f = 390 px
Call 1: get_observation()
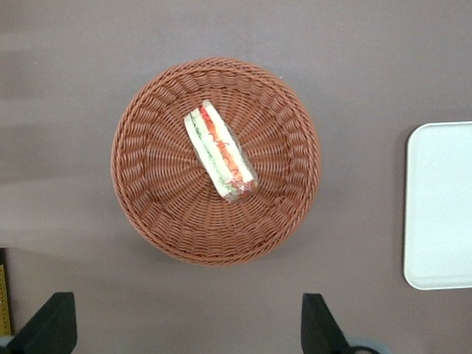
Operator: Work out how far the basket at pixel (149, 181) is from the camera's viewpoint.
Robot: 58.3 cm
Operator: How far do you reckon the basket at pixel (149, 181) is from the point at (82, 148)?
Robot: 11.7 cm
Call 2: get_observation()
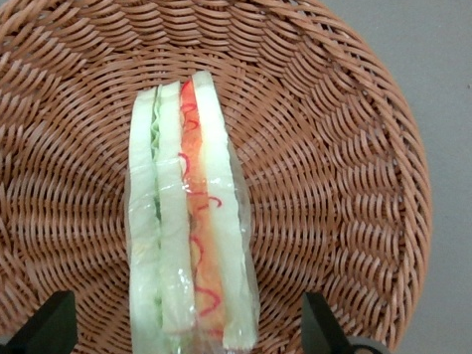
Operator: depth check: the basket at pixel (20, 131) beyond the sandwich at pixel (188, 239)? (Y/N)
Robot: Y
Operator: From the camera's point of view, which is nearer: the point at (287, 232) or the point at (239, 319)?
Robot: the point at (239, 319)
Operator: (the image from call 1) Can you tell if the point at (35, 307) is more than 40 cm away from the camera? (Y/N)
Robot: Y
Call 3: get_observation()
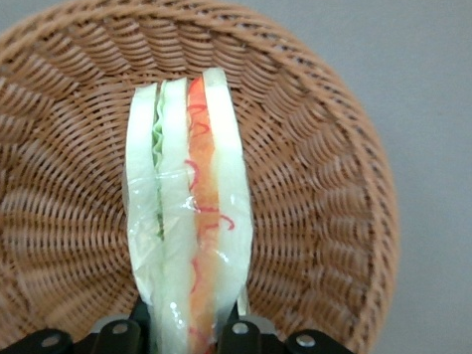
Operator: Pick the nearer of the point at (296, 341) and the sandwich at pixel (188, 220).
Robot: the point at (296, 341)
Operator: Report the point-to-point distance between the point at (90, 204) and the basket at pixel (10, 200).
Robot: 5.5 cm
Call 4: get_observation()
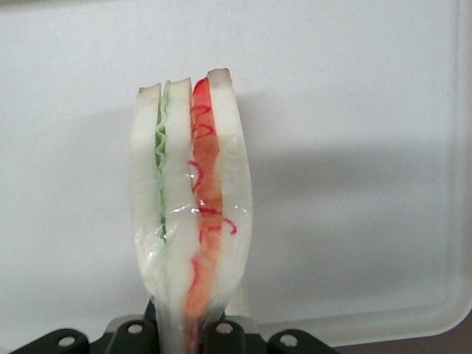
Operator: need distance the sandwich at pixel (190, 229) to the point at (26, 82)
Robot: 18.1 cm
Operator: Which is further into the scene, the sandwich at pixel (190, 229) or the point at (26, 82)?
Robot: the point at (26, 82)
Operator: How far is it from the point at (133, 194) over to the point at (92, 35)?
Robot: 15.0 cm
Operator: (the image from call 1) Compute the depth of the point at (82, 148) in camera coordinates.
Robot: 58.3 cm
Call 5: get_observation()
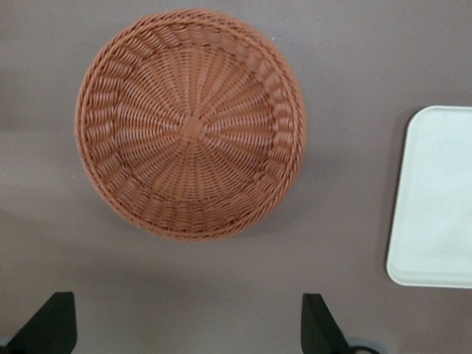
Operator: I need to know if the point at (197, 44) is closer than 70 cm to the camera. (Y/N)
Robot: Y
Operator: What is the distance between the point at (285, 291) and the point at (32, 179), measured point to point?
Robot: 41.9 cm
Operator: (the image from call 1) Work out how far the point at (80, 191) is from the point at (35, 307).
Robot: 21.6 cm
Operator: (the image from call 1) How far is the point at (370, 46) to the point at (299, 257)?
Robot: 33.8 cm
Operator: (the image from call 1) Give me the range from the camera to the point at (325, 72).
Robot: 57.7 cm
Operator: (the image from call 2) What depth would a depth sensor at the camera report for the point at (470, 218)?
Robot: 27.7 cm
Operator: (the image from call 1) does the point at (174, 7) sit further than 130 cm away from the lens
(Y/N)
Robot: N
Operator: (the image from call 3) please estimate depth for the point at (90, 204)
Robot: 26.1 cm
